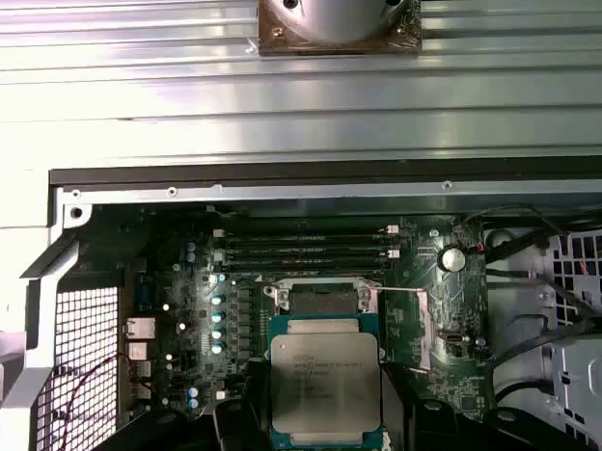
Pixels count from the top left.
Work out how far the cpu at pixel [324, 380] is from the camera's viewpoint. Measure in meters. approximately 0.15 m
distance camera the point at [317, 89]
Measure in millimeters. approximately 370 mm
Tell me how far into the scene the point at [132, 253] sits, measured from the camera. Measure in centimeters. approximately 29 cm
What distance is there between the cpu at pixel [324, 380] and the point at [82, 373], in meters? approximately 0.19 m
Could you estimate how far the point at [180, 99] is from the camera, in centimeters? approximately 37 cm
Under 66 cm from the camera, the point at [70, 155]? yep
